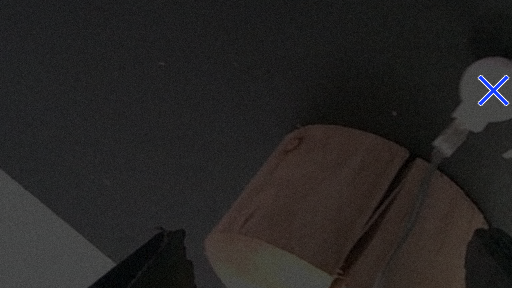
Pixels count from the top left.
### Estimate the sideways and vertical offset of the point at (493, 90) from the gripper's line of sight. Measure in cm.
4.0 cm to the right and 1.1 cm up.

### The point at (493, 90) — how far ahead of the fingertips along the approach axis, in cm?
Around 4.4 cm.

